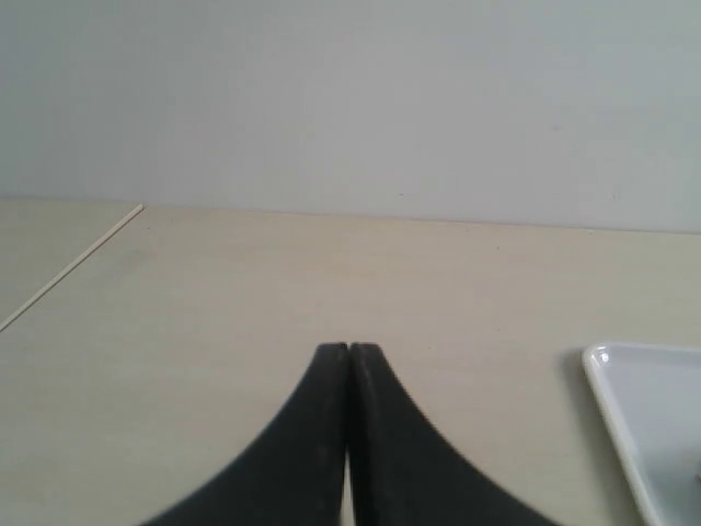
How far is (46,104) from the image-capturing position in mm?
658

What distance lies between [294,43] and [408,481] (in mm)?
574

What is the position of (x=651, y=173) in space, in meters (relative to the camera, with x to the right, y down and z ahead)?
(0.345, -0.074, 0.622)

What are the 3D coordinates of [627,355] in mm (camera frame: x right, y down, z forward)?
(227, 95, 443)

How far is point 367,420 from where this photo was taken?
0.084 m

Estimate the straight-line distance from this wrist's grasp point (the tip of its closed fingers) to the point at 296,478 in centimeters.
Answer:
5.3

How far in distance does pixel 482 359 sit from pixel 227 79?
41.1 centimetres

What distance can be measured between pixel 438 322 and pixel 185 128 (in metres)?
0.384

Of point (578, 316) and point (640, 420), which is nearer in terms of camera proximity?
point (640, 420)

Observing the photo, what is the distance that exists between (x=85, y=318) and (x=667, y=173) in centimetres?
63.2

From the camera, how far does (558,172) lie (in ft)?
2.075

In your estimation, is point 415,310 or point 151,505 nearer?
point 151,505

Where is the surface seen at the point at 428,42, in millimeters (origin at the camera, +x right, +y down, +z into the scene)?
(84, -206, 569)

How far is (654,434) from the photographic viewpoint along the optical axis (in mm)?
370

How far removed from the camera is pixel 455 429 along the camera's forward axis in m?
0.376

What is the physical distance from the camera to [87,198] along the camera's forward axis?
723 mm

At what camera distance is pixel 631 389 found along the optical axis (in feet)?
1.342

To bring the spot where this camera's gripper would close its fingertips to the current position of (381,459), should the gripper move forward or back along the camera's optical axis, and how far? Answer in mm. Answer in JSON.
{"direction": "back", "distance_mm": 47}

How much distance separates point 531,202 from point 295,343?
1.172 feet

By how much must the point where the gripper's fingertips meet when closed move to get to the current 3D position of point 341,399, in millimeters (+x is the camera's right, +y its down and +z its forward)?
(-3, -5, -29)

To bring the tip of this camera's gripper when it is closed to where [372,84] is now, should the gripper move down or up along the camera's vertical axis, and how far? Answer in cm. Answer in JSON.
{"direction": "up", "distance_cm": 20.2}

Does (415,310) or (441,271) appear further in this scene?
(441,271)

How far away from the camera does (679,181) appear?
622 millimetres

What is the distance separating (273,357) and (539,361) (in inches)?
8.55

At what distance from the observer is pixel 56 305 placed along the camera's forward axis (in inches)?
20.43

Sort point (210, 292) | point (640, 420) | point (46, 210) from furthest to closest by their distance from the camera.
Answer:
point (46, 210) → point (210, 292) → point (640, 420)

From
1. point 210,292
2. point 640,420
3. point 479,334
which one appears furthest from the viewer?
point 210,292
